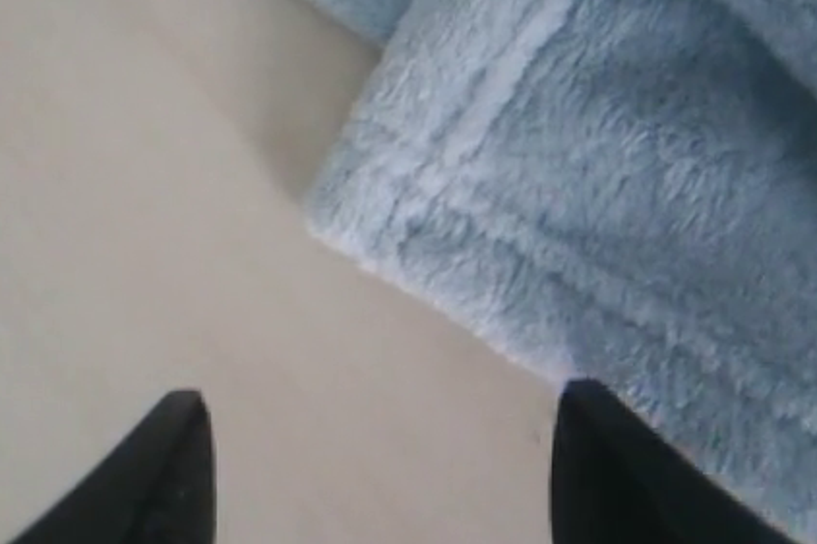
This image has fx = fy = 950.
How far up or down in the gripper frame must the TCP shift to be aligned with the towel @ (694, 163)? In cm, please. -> 2.5 cm up.
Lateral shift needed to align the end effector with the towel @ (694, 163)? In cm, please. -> 5.0 cm right.
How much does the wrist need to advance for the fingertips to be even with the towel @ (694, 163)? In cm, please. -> 4.0 cm.
